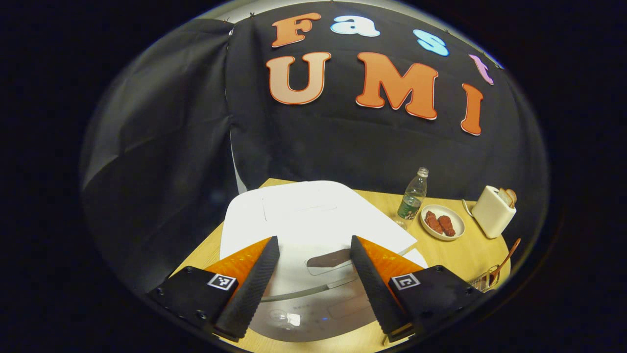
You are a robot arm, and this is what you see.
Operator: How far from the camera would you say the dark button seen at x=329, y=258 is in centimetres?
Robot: 14.4 cm or so.
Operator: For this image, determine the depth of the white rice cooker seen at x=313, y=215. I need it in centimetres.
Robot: Depth: 22.8 cm.
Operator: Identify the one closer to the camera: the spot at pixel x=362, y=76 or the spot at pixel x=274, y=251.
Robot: The spot at pixel x=274, y=251 sits closer.
